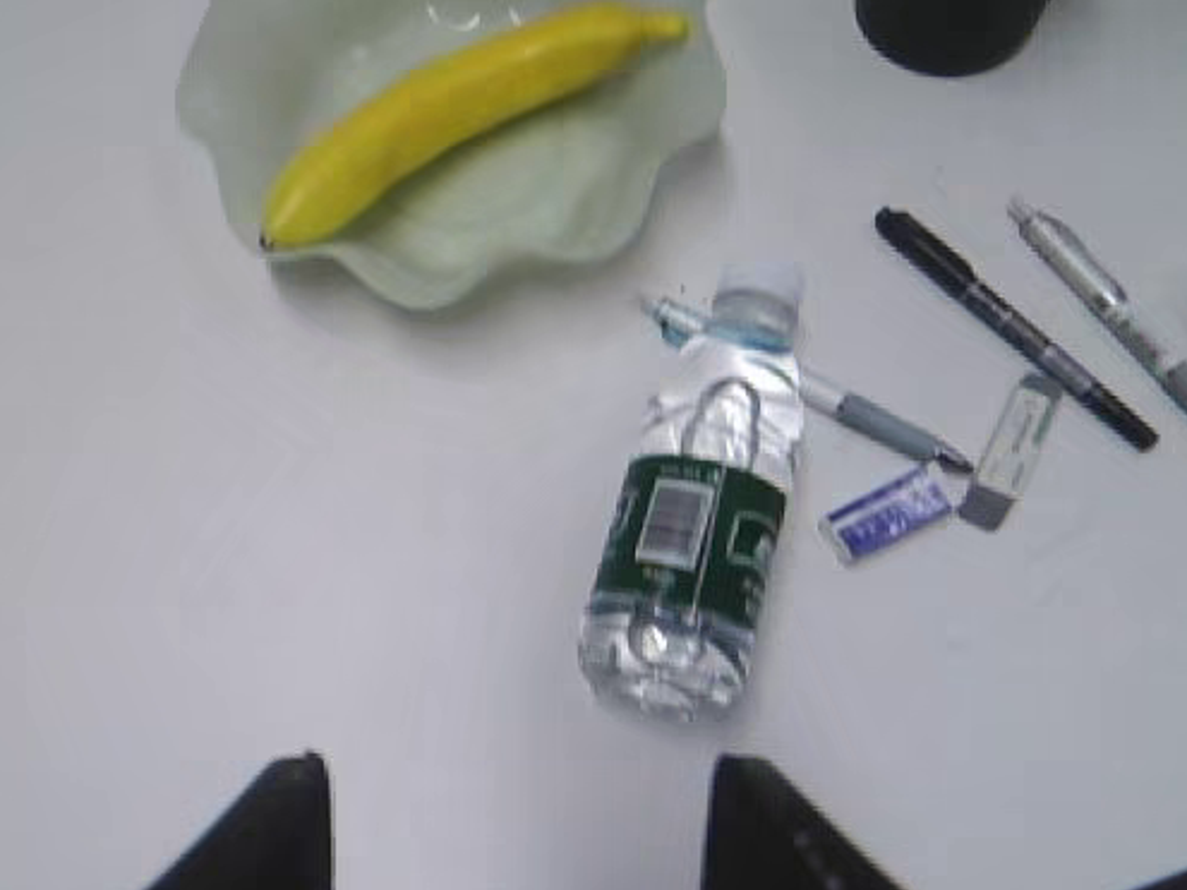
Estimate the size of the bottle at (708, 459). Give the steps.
Real size: about 16.7 cm
Endpoints: (650, 712), (753, 270)
Size in the image = sqrt((753 - 650)^2 + (712 - 270)^2) = 454 px
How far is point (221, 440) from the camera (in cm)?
48.0
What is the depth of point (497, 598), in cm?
45.1
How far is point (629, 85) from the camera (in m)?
0.495
